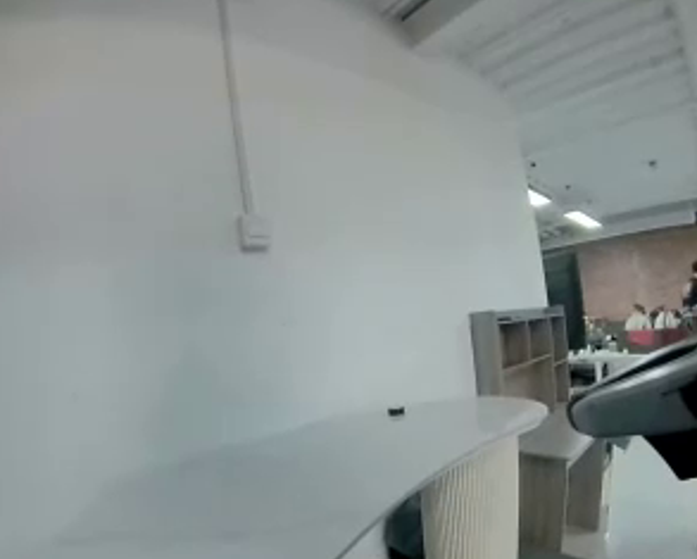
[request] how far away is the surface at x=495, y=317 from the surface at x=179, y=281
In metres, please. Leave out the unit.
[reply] 1.30
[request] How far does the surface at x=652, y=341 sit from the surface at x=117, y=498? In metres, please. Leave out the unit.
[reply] 4.69
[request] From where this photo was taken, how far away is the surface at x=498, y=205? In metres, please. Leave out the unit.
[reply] 2.06
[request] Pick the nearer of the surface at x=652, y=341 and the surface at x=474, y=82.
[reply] surface at x=474, y=82
